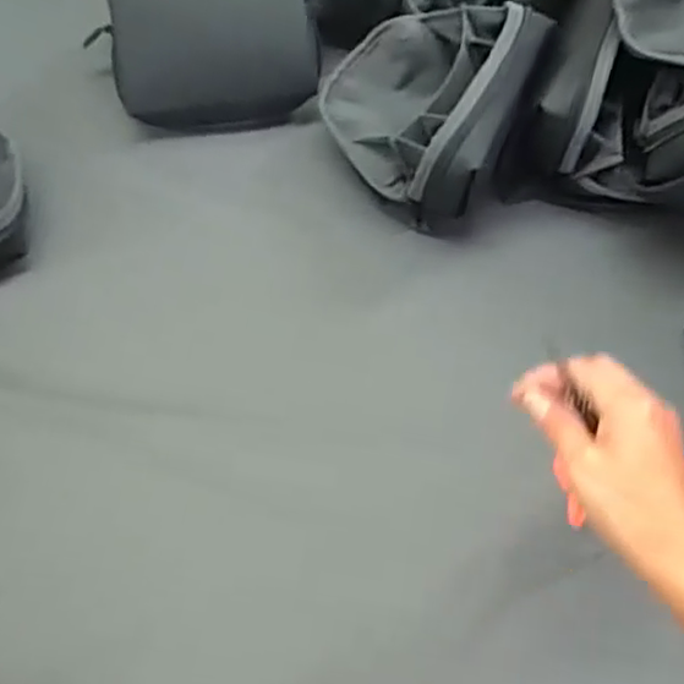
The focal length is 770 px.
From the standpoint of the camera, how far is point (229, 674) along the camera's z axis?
50.2 centimetres

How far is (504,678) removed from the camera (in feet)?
1.601

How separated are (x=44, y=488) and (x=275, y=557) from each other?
163 millimetres

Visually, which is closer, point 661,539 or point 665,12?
point 661,539

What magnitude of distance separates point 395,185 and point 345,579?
29.3 centimetres

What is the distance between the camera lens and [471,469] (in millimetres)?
536

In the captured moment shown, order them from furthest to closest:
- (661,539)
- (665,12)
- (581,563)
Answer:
(665,12)
(581,563)
(661,539)

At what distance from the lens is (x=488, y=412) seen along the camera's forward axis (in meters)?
0.548

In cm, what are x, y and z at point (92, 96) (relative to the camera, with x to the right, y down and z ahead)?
(-21.0, -20.8, 65.4)

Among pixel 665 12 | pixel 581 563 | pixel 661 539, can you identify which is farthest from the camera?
pixel 665 12

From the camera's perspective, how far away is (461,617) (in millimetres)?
506

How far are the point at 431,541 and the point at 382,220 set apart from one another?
0.263m

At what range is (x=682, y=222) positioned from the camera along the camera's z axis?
625 millimetres

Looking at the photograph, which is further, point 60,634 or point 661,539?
point 60,634

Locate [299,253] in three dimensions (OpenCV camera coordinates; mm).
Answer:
(-34, -72, 633)

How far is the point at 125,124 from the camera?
25.92 inches

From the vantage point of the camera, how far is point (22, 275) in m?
0.598

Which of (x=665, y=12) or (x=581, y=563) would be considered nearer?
(x=581, y=563)

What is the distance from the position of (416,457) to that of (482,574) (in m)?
0.091

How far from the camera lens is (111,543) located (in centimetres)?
52.0

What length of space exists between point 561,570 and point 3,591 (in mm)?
358

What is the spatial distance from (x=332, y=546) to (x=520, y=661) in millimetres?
143

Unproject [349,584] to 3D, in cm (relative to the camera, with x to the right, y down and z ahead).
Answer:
(0.6, 16.5, 52.2)
